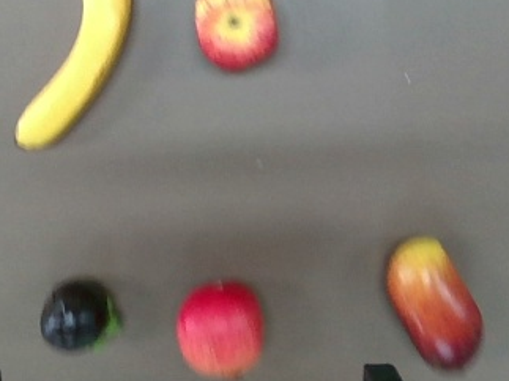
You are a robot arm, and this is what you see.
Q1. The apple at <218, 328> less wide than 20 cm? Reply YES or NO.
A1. YES

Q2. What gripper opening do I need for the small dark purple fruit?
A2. roughly 6.5 cm

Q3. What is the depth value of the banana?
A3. roughly 50.6 cm

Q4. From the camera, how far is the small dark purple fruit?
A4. roughly 52.3 cm

